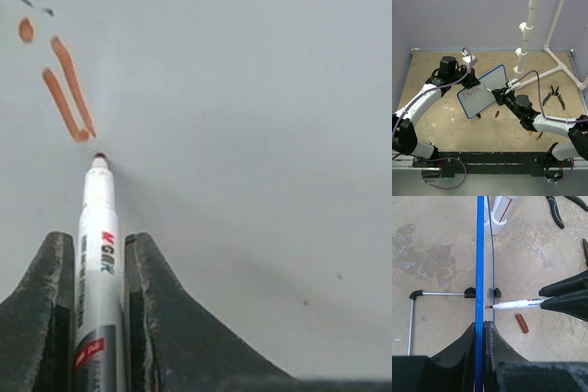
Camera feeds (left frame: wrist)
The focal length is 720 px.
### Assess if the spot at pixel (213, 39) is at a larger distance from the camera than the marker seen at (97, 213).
Yes.

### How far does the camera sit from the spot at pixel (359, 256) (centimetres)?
About 24.0 cm.

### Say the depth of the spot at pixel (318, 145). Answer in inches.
About 8.4 in.

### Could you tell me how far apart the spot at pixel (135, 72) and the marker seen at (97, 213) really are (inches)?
About 2.0 in.

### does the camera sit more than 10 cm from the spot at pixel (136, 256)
Yes.

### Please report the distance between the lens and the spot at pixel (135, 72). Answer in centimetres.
About 19.8 cm.

